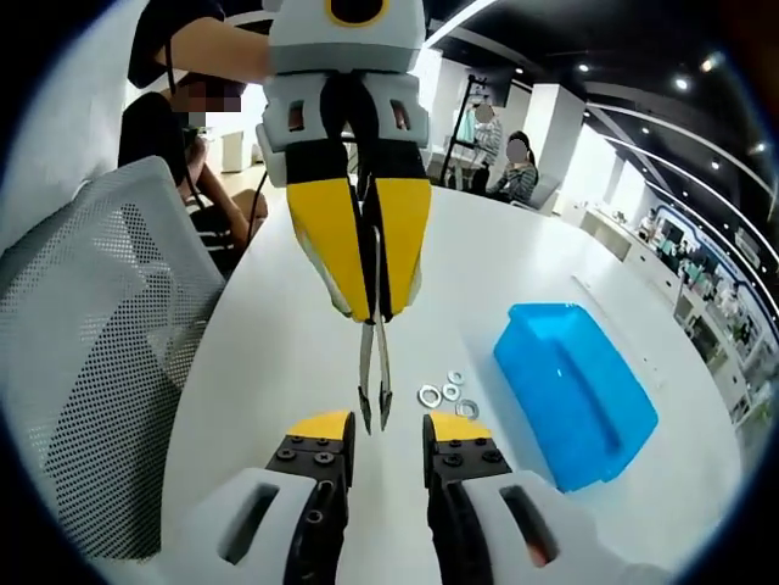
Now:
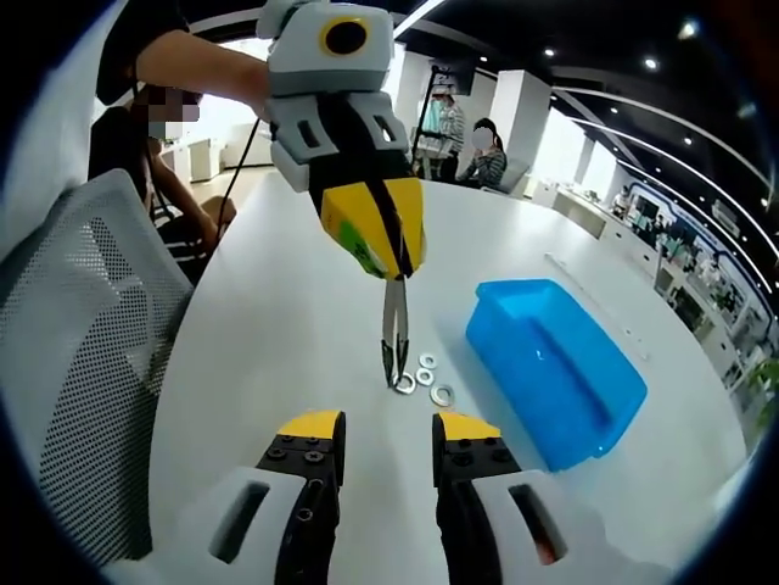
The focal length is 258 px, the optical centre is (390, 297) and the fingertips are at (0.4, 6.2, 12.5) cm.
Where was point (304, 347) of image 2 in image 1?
[332, 354]
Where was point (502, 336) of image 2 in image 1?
[527, 357]
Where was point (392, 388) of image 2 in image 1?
[418, 400]
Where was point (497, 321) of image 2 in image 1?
[524, 341]
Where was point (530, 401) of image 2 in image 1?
[548, 422]
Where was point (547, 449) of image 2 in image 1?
[558, 469]
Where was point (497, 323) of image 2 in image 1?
[523, 343]
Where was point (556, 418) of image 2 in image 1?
[571, 440]
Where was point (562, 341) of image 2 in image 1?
[582, 365]
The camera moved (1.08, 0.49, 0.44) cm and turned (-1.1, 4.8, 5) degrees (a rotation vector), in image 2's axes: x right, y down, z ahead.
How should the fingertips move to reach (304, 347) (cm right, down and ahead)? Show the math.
Same point in image 1: (332, 354)
Lens distortion: too large to triangulate
Estimated depth ≈ 18.9 cm
Right of the camera ≈ -6.6 cm
Down from the camera ≈ 3.9 cm
From the fingertips = (right, down, depth) − fingertips = (-6.6, 3.9, 18.9) − (0.4, 6.2, 12.5) = (-7.0, -2.3, 6.4) cm
Between the fingers? no
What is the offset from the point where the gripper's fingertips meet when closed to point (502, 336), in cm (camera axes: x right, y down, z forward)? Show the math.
Same point in image 1: (527, 357)
Lens distortion: too large to triangulate
Estimated depth ≈ 18.3 cm
Right of the camera ≈ 8.5 cm
Down from the camera ≈ 3.0 cm
From the fingertips = (right, down, depth) − fingertips = (8.5, 3.0, 18.3) − (0.4, 6.2, 12.5) = (8.1, -3.2, 5.8) cm
Between the fingers? no
